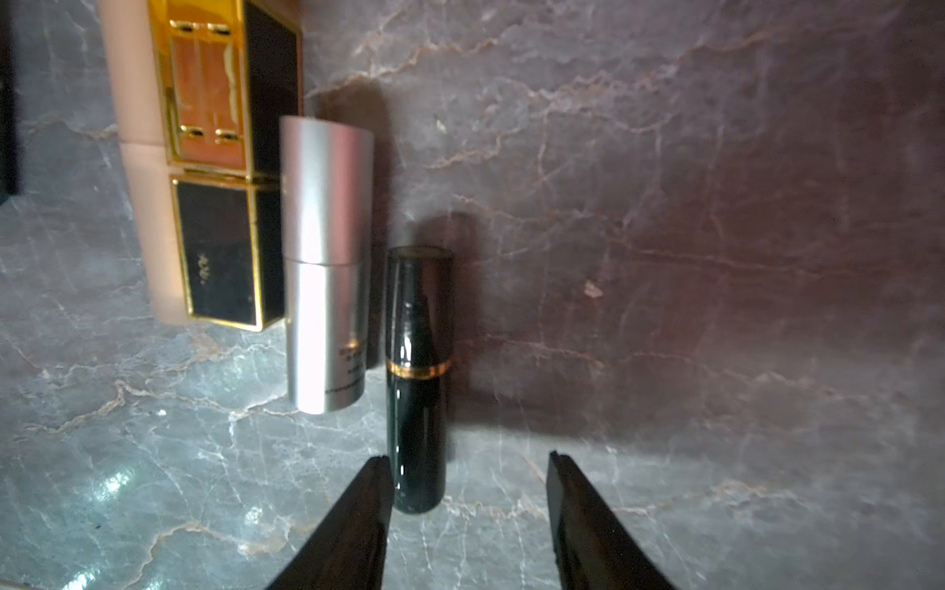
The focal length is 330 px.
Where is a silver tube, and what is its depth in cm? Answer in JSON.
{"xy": [326, 150], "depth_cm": 8.1}
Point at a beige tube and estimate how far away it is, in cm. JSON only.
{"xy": [126, 25], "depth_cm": 8.1}
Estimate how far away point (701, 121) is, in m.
0.087
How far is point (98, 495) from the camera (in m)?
0.152
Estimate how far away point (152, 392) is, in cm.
13.2
